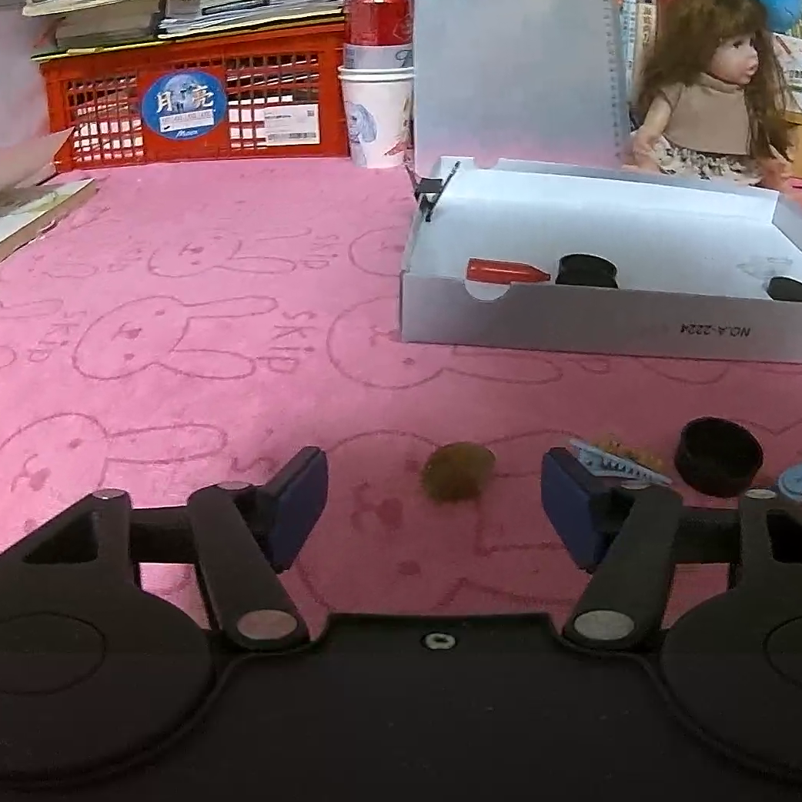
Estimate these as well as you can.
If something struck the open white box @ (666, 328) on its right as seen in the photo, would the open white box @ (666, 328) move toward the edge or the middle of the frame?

the middle

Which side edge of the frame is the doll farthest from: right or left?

left

